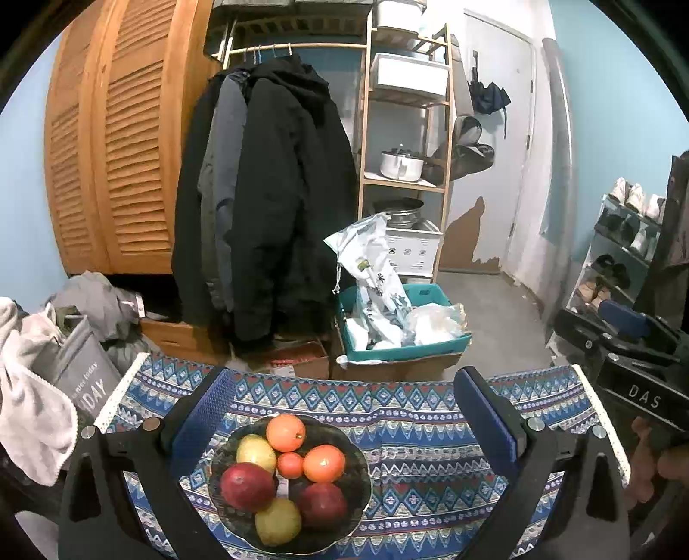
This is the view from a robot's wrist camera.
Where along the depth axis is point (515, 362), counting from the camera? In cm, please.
About 105.7 cm.
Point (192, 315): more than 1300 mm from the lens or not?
no
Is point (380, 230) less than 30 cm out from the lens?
no
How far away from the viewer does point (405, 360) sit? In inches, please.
That's 25.6 in.
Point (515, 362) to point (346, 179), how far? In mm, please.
About 1118 mm.
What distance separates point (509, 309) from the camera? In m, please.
The depth is 1.456 m.
